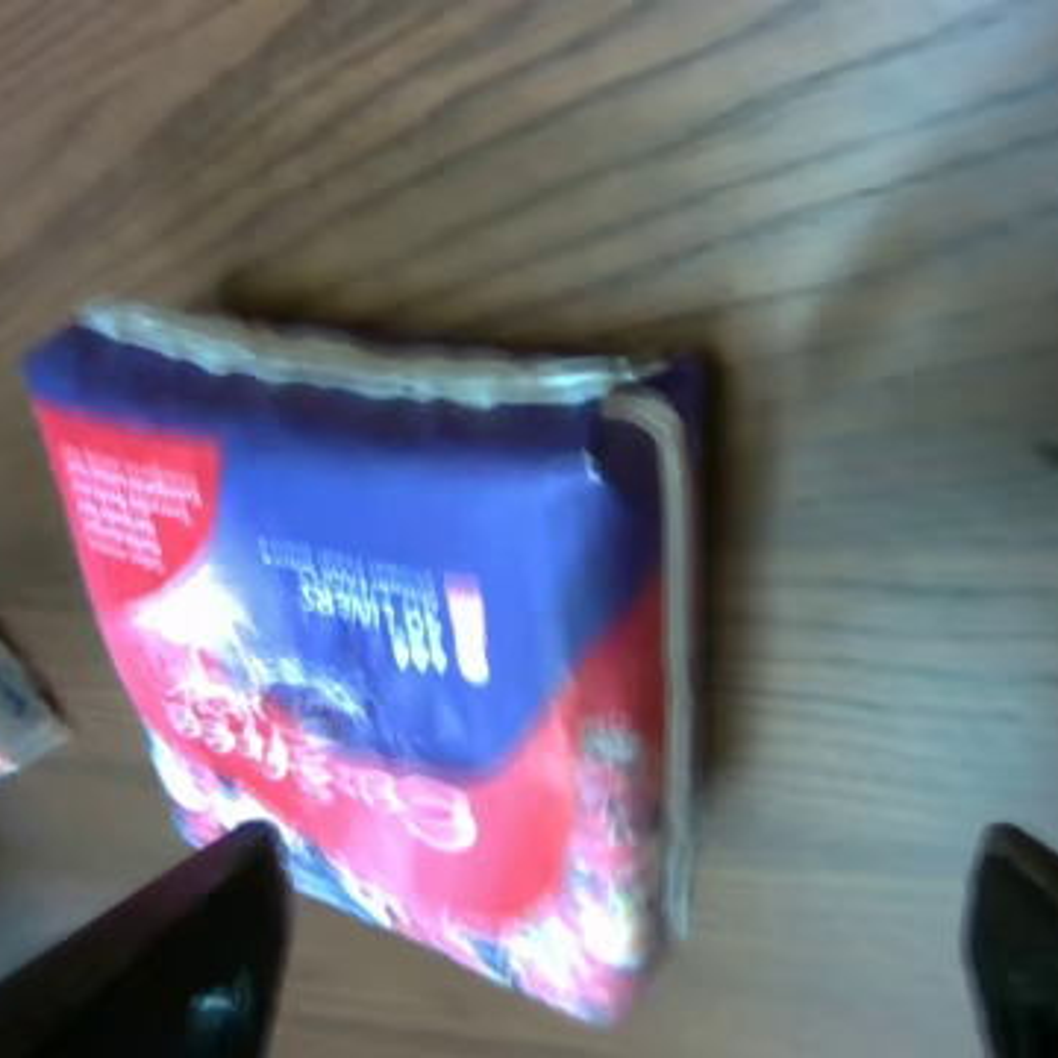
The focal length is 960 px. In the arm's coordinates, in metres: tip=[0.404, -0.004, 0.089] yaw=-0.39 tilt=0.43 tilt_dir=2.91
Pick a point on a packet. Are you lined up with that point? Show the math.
Packet: at (386, 524)
Spot straight below the gripper: (850, 487)
Error right in the picture ≈ -0.061 m
Error up in the picture ≈ 0.005 m (measured in the arm's xy plane; from this camera angle, the point appears below the landing spot)
Picture right, in the arm's axes = (cos(yaw), sin(yaw)) = (cos(-0.39), sin(-0.39)) = (0.925, -0.380)
Picture up, in the arm's axes = (-sin(yaw), cos(yaw)) = (0.380, 0.925)
Move = error right × picture right + error up × picture up = -0.061 × (0.925, -0.380) + 0.005 × (0.380, 0.925) = (-0.055, 0.028) m
Goal = tip + move = (0.404, -0.004) + (-0.055, 0.028) = (0.349, 0.024) m
Distance to move = √((-0.055)² + 0.028²) = 0.062 m
Lined up (within 0.02 m)? 0.062 ≥ 0.02, so no
